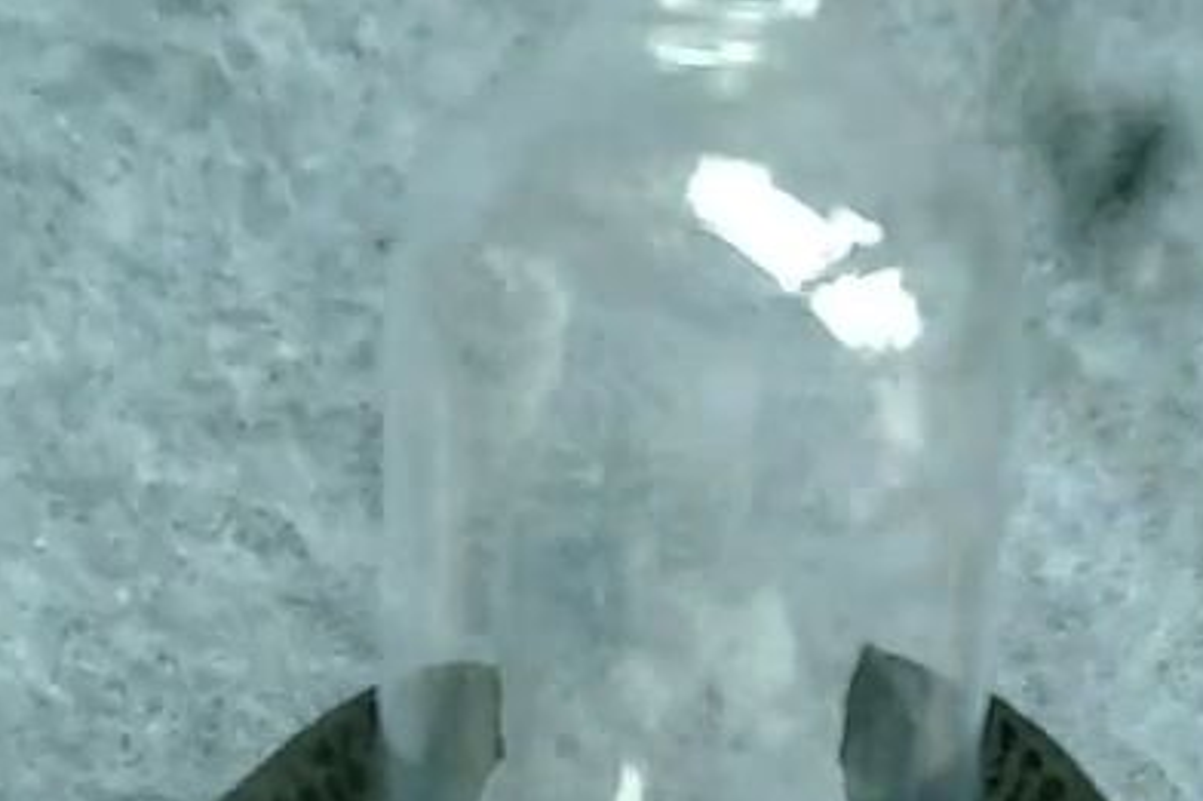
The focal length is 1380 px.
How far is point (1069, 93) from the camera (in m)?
0.138
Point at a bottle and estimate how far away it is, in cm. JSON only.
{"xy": [596, 375], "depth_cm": 14.1}
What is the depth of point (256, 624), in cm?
14.4
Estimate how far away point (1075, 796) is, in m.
0.117
